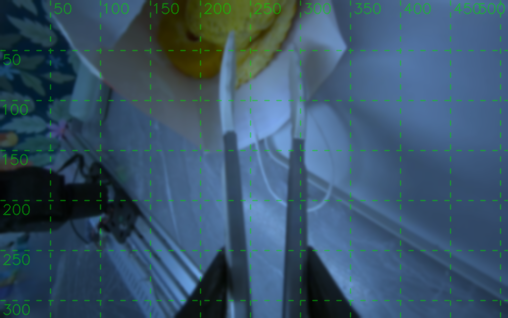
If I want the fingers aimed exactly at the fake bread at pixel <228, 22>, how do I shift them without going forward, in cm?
3.5 cm left; 11.6 cm up.
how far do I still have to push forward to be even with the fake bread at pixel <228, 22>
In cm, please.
Around 15.0 cm.
